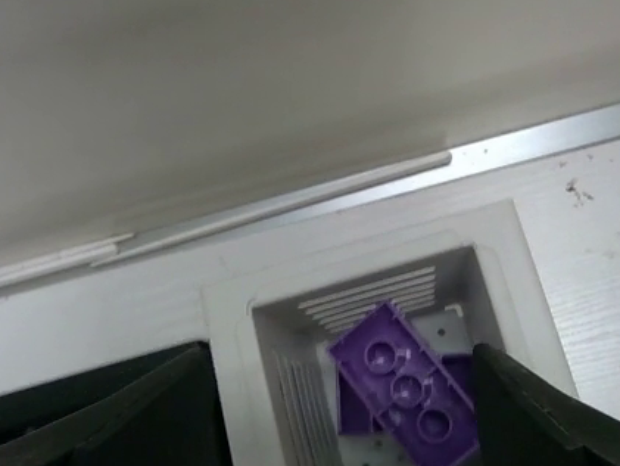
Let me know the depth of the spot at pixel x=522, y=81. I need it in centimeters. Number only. 31.1
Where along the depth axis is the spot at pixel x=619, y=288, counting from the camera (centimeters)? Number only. 28.8
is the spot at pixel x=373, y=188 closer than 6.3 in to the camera No
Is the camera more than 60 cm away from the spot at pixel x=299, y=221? No
